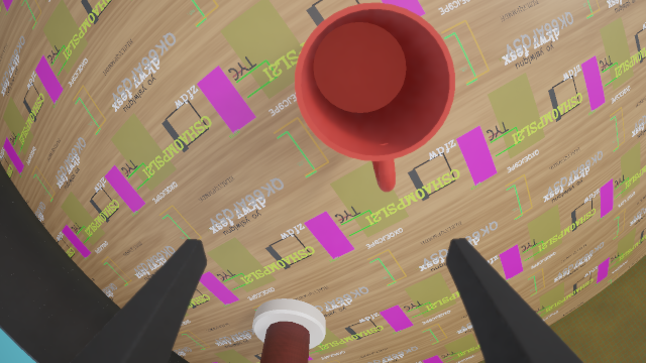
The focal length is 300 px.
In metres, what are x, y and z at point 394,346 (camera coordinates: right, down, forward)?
(0.100, 0.232, 0.374)

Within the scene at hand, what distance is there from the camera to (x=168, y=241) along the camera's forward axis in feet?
0.99

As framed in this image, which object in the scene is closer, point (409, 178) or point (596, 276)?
point (409, 178)

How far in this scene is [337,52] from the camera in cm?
21.0

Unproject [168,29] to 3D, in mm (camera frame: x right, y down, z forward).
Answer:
(-128, -125, 205)

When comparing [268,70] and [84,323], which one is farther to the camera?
[84,323]

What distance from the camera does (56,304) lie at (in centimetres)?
30.4

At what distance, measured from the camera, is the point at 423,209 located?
0.892 ft

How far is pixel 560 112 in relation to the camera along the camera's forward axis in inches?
8.73

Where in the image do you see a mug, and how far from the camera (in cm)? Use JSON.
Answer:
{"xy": [374, 84], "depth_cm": 22.0}

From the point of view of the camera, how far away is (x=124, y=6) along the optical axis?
19.3cm

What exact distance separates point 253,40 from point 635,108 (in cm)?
41.7

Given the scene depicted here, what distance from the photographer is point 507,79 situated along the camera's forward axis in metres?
0.21

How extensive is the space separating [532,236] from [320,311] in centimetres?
26.6

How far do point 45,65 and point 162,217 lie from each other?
0.22m

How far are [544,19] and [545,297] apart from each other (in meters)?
0.37

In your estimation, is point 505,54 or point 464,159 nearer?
point 505,54

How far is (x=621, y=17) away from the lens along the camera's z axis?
168 mm
